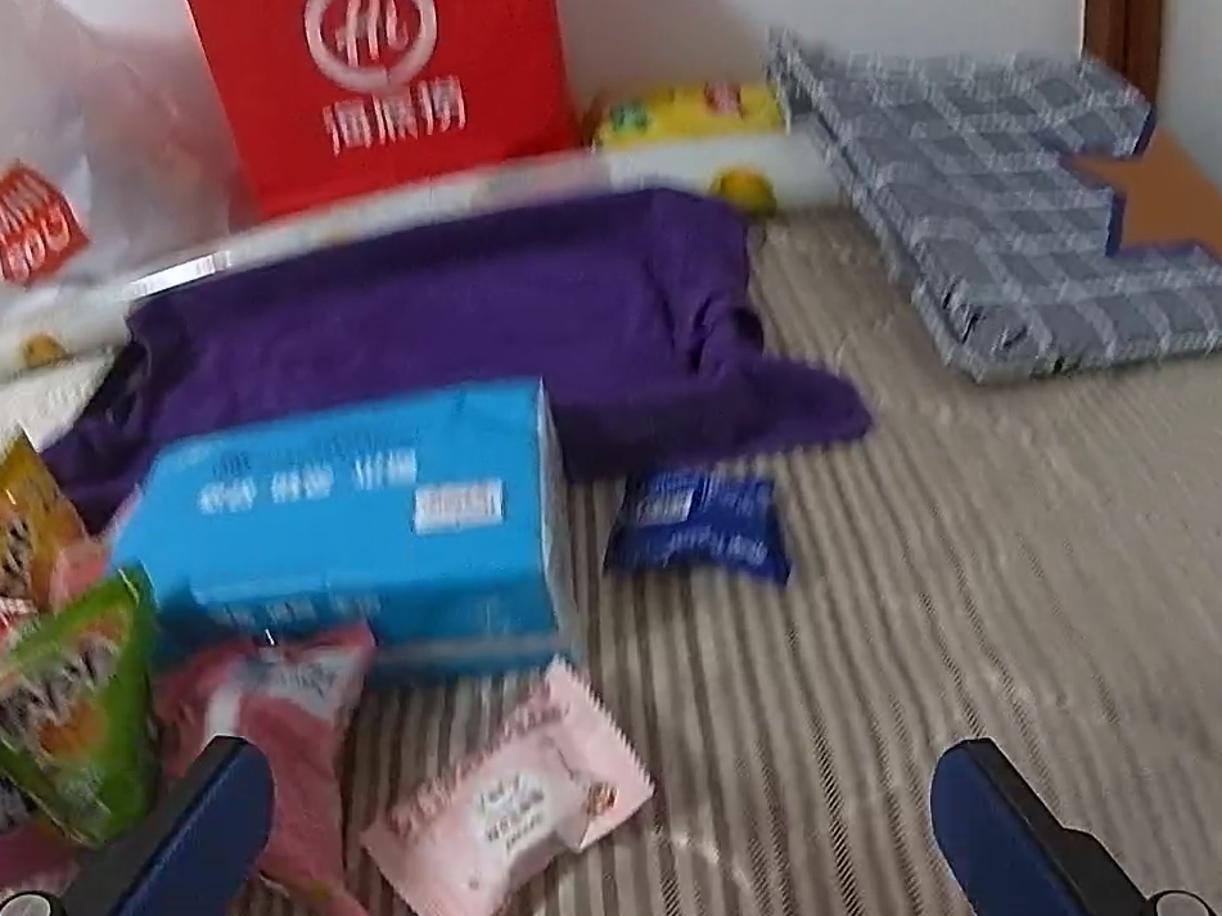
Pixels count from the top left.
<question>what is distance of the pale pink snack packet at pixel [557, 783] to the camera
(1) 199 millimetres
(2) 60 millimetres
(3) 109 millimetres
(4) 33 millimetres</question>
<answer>1</answer>
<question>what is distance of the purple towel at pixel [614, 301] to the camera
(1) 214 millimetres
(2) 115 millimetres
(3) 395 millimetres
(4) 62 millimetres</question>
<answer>3</answer>
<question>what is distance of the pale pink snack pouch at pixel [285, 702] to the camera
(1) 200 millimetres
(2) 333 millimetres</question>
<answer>1</answer>
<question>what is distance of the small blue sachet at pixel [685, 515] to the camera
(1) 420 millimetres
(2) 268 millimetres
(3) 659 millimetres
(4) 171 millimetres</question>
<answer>2</answer>
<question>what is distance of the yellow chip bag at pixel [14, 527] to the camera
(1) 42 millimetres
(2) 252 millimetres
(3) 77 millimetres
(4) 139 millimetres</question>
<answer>2</answer>
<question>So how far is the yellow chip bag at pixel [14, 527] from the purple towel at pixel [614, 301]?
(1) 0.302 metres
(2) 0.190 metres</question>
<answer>1</answer>
